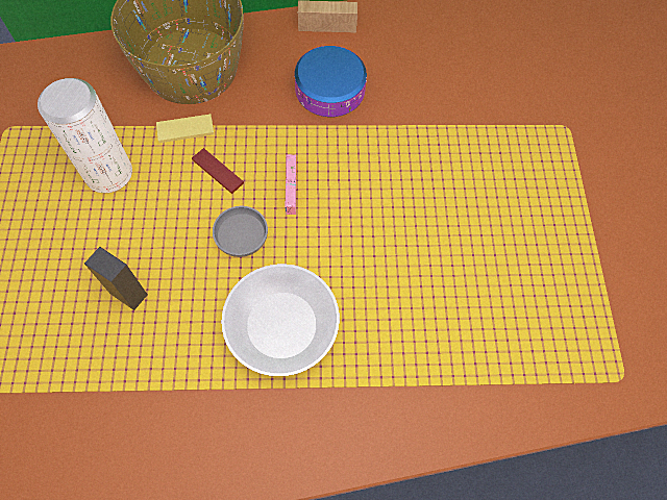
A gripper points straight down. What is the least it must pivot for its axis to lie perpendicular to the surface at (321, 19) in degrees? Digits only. 90
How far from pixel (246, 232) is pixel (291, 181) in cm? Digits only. 7.4
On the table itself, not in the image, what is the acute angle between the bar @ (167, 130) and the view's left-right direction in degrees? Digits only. 12
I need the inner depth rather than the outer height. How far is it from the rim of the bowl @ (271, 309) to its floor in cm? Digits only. 2.1
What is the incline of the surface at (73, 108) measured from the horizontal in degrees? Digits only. 1
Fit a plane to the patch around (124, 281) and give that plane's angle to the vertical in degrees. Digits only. 0
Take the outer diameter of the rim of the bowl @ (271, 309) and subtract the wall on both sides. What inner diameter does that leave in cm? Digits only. 10.8
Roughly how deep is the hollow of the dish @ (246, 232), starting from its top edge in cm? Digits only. 1.0
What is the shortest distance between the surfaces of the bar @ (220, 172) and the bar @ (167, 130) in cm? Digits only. 2.0
